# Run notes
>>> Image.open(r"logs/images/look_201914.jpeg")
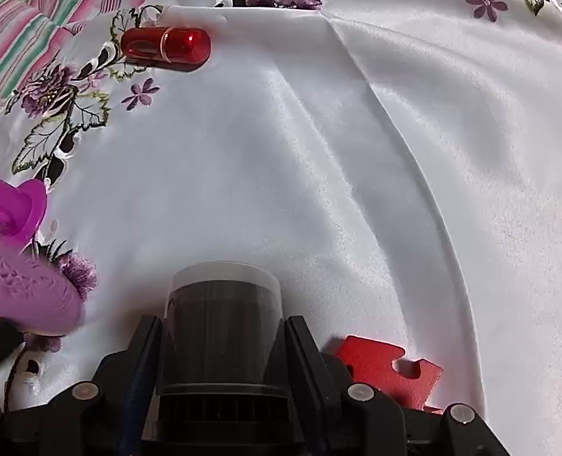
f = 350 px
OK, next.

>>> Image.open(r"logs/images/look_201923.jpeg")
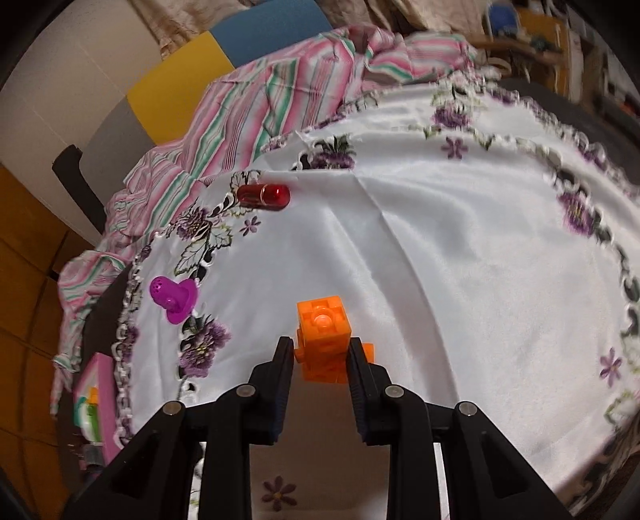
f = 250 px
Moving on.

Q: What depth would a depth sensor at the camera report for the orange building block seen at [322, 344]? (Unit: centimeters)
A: 10.4 centimetres.
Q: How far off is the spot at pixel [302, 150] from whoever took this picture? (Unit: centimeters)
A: 27.8 centimetres.
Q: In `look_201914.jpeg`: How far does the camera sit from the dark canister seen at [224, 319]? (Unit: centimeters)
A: 9.8 centimetres.
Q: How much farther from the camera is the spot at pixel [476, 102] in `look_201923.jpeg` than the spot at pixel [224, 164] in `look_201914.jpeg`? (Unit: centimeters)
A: 7.4 centimetres.
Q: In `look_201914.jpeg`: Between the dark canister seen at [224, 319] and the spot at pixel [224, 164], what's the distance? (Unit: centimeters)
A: 9.2 centimetres.
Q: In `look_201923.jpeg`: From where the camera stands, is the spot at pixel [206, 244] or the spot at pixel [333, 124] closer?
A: The spot at pixel [206, 244].
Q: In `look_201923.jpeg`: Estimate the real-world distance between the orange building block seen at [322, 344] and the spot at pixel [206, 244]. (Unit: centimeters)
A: 23.7 centimetres.
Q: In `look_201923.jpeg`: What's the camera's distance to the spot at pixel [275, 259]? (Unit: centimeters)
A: 22.9 centimetres.
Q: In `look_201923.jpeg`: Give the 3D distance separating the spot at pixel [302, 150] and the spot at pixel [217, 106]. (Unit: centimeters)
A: 42.1 centimetres.
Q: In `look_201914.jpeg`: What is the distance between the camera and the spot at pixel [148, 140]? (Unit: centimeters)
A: 18.8 centimetres.
